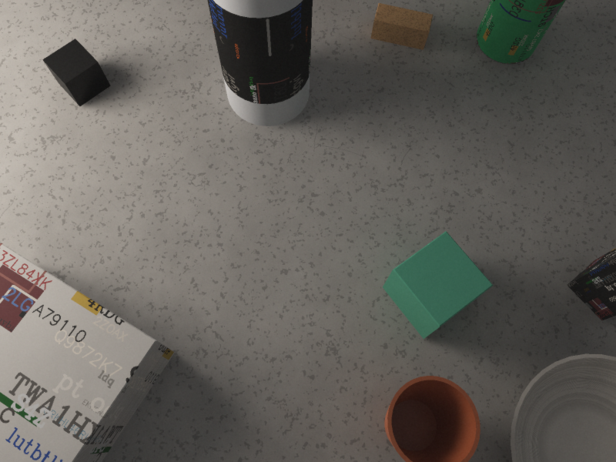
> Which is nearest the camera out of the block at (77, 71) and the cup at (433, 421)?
The cup, I think.
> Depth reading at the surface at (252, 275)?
Estimated at 499 mm.
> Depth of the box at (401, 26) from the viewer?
About 570 mm.
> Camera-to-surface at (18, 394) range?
I'd say 394 mm.
